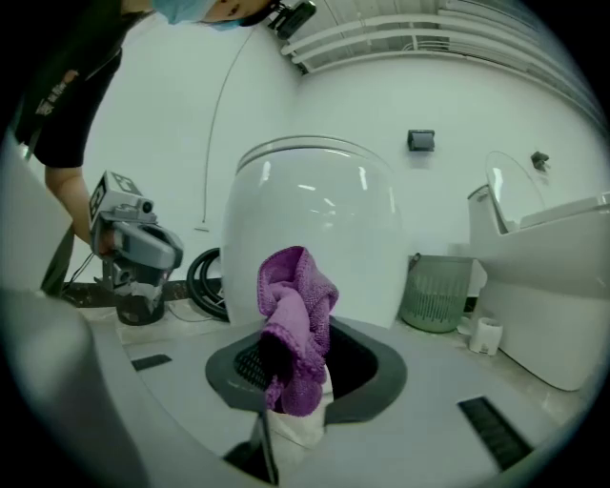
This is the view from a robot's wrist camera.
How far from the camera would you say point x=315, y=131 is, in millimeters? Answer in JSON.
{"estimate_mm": 1112}
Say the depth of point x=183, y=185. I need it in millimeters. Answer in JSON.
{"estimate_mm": 570}
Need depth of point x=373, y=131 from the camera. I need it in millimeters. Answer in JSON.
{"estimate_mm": 880}
